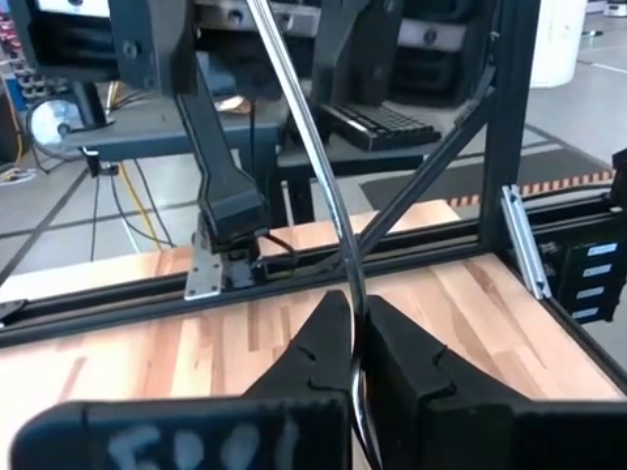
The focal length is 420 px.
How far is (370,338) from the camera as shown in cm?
8.7

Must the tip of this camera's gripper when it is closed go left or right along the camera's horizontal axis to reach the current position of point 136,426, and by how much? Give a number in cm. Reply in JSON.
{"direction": "left", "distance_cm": 2.7}

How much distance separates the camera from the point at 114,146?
855 millimetres

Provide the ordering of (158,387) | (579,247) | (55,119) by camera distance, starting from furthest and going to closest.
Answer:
(55,119), (579,247), (158,387)

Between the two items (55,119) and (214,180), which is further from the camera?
(55,119)

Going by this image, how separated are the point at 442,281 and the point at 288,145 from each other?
0.467 m

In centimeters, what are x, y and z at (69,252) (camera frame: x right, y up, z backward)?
(-142.2, -10.3, -248.5)

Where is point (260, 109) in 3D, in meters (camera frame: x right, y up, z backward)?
(-0.110, 0.263, -0.886)

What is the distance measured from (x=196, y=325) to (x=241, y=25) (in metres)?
0.456

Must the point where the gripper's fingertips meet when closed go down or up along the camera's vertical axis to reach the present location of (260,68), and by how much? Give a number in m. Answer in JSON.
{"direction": "up", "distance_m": 0.094}

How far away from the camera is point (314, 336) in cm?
7.9

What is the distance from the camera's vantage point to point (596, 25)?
5.001m

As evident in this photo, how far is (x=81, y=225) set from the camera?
9.110ft

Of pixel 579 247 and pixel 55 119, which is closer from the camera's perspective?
pixel 579 247

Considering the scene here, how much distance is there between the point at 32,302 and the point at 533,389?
0.660m

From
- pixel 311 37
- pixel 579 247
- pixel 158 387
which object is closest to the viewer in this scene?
pixel 311 37

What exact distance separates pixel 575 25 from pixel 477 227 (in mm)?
3894

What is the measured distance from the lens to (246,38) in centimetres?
17.7

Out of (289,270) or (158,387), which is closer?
(158,387)

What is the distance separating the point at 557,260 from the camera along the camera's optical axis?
633 mm

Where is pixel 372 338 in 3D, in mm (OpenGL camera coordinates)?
(12, -21, -86)

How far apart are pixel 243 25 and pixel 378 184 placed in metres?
2.560

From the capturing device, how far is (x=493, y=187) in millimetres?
560

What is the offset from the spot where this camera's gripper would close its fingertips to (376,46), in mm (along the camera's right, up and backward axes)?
(12, 92, -52)

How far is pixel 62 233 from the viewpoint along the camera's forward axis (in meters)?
2.703

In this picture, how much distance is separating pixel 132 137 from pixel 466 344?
2.376 ft

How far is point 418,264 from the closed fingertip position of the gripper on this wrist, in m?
0.513
